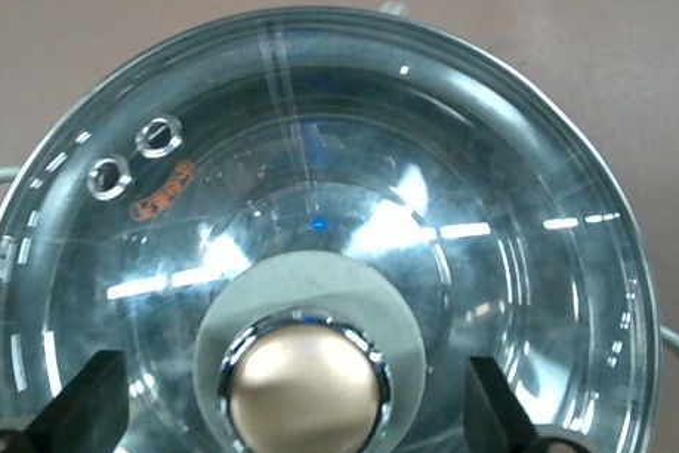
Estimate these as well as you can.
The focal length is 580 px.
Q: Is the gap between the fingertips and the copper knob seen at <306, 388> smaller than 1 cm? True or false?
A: false
